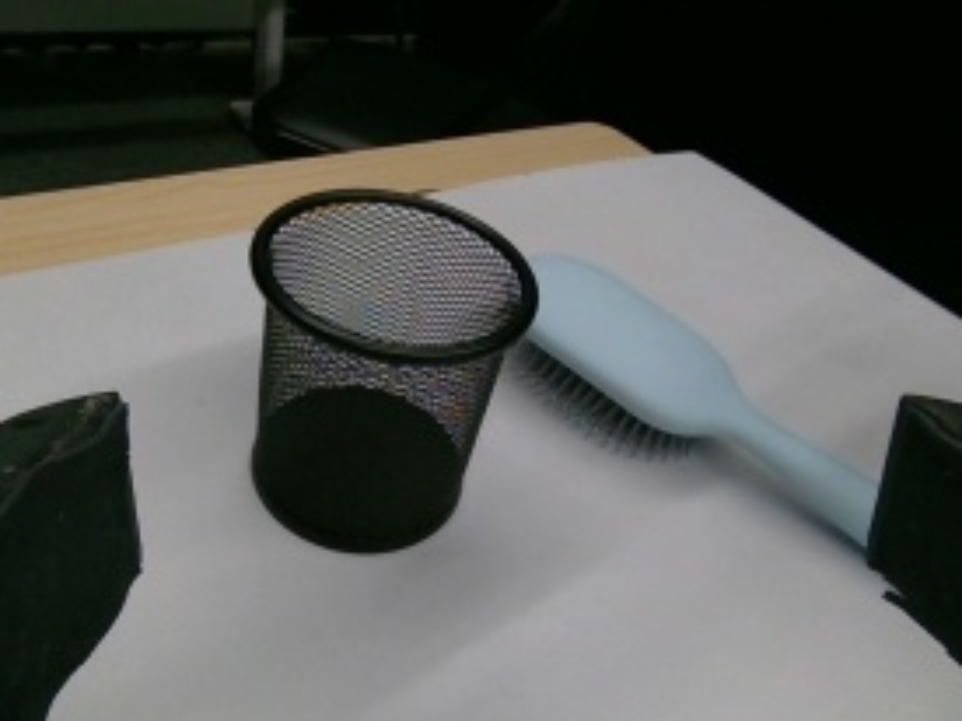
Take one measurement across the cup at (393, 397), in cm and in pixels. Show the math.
Actual size ≈ 12.6 cm
Opposite edges: (393, 194), (393, 547)
Size in the image = 547 - 194 = 353 px
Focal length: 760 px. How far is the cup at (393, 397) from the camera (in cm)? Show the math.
Depth = focal length × actual size / size in the image = 760 × 12.6 / 353 = 27.1 cm
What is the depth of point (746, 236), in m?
0.532
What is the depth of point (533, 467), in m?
0.325
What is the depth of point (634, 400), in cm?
31.9
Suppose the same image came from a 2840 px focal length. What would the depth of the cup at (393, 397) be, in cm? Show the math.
Depth = focal length × actual size / size in the image = 2840 × 12.6 / 353 = 101.4 cm
